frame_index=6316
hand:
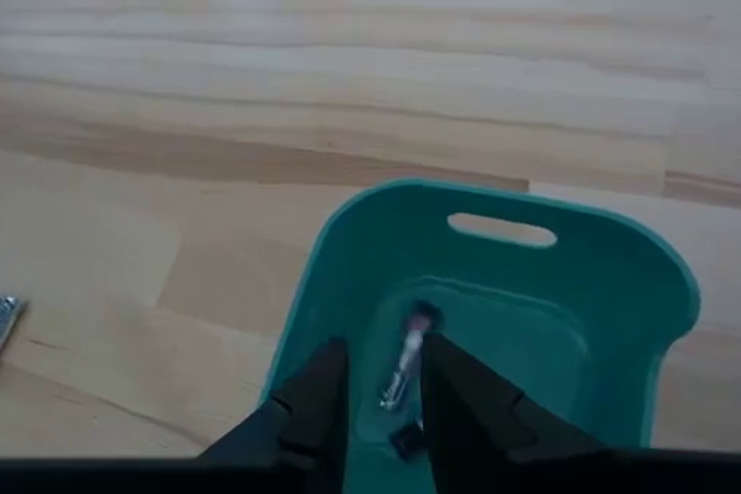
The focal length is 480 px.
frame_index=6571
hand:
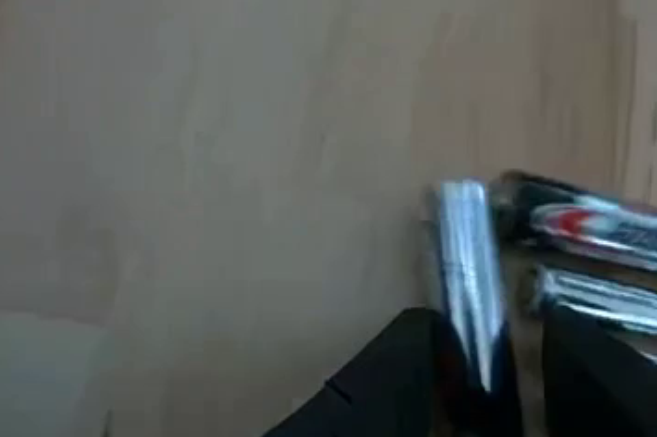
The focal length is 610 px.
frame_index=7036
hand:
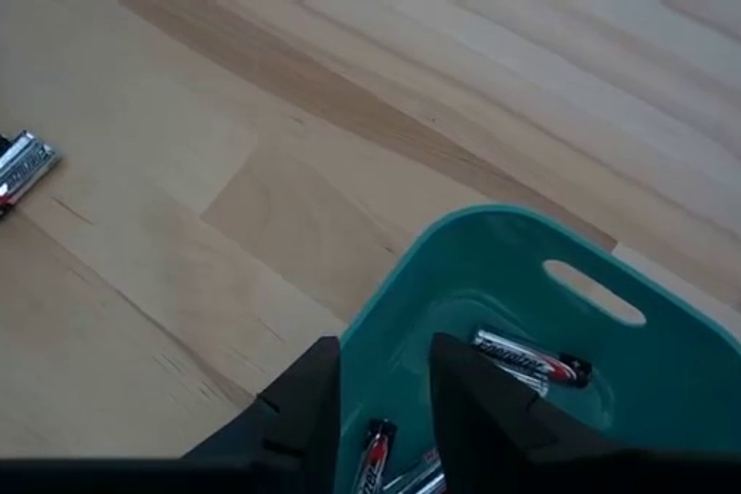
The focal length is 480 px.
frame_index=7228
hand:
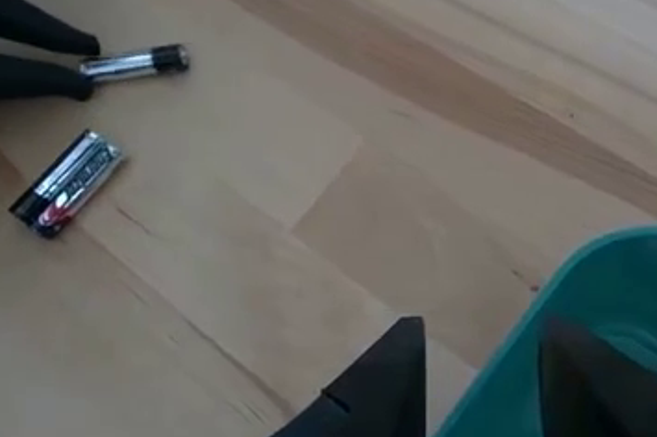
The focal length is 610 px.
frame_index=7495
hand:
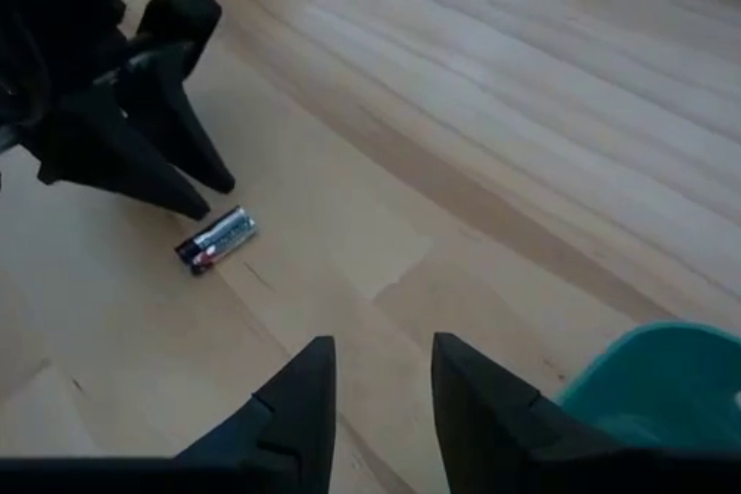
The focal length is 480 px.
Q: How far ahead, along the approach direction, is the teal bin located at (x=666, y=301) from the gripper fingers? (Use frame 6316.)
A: 2.0 centimetres
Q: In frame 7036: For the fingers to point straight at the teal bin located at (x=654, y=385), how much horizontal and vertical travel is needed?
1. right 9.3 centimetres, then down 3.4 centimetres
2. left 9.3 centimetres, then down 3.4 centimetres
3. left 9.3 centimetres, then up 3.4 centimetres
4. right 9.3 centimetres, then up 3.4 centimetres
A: 1
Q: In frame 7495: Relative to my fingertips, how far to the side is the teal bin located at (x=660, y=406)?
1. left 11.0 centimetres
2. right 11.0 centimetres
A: 2
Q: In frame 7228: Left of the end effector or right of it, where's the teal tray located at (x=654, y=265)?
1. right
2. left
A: 1
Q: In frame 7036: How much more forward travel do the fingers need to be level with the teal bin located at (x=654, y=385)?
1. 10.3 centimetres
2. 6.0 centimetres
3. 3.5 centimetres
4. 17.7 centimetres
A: 3
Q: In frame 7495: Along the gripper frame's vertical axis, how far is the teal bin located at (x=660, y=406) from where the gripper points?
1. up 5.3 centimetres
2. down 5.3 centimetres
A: 2
